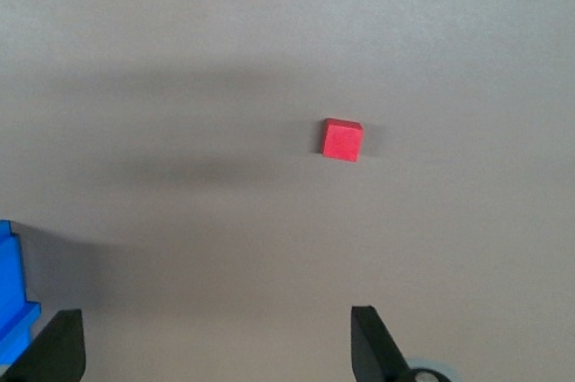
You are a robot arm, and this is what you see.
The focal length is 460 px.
distance from camera to the red cube at [343, 136]?
A) 46 centimetres
B) 97 centimetres
Answer: A)
Looking at the picture, what's the actual width of the red cube at [343, 136] (cm)? A rough figure will do.
Answer: 4 centimetres.
